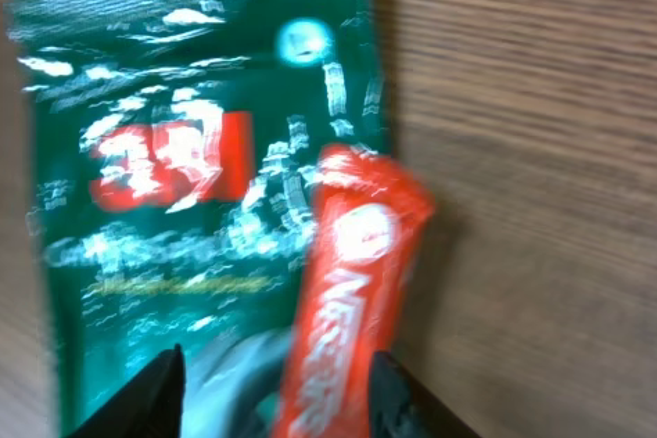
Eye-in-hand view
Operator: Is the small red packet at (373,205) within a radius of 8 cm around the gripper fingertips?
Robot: yes
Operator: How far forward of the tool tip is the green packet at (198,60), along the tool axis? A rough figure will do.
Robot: about 4 in
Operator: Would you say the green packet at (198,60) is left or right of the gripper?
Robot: left
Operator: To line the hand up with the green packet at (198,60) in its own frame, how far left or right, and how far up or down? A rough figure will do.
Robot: 1 in left, then 2 in up
